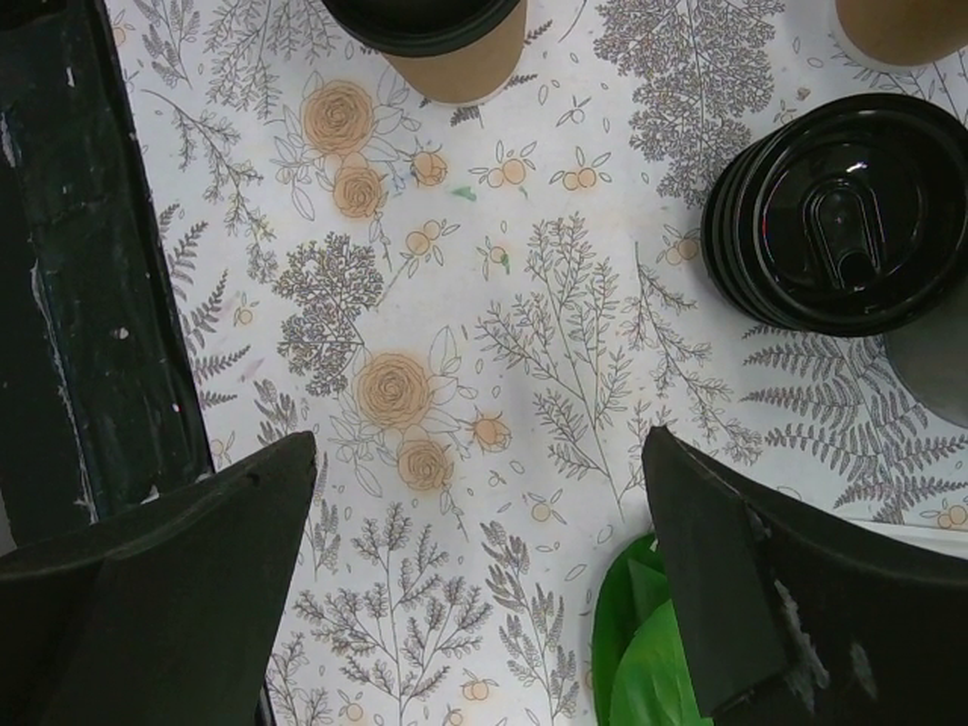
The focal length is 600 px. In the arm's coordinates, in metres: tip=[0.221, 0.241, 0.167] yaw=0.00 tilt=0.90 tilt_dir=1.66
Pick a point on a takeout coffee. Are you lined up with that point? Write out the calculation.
Takeout coffee: pixel (456, 49)
Going straight down, the gripper lands at: (517, 414)
Offset right in the picture ≈ -0.018 m
Offset up in the picture ≈ 0.140 m
Picture right, in the arm's axes = (cos(yaw), sin(yaw)) = (cos(0.00), sin(0.00)) = (1.000, 0.000)
Picture up, in the arm's axes = (-sin(yaw), cos(yaw)) = (0.000, 1.000)
Move = offset right · picture right + offset up · picture up = -0.018 · (1.000, 0.000) + 0.140 · (0.000, 1.000) = (-0.018, 0.140) m
Target = tip + move = (0.221, 0.241) + (-0.018, 0.140) = (0.203, 0.381) m
Length of the move = √((-0.018)² + 0.140²) = 0.141 m
Lined up (within 0.02 m)? 0.141 ≥ 0.02, so no
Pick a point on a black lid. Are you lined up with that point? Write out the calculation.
Black lid: pixel (412, 29)
Going straight down, the gripper lands at: (517, 414)
Offset right in the picture ≈ -0.033 m
Offset up in the picture ≈ 0.144 m
Picture right, in the arm's axes = (cos(yaw), sin(yaw)) = (cos(0.00), sin(0.00)) = (1.000, 0.000)
Picture up, in the arm's axes = (-sin(yaw), cos(yaw)) = (0.000, 1.000)
Move = offset right · picture right + offset up · picture up = -0.033 · (1.000, 0.000) + 0.144 · (0.000, 1.000) = (-0.033, 0.144) m
Target = tip + move = (0.221, 0.241) + (-0.033, 0.144) = (0.188, 0.385) m
Length of the move = √((-0.033)² + 0.144²) = 0.148 m
Lined up (within 0.02 m)? 0.148 ≥ 0.02, so no
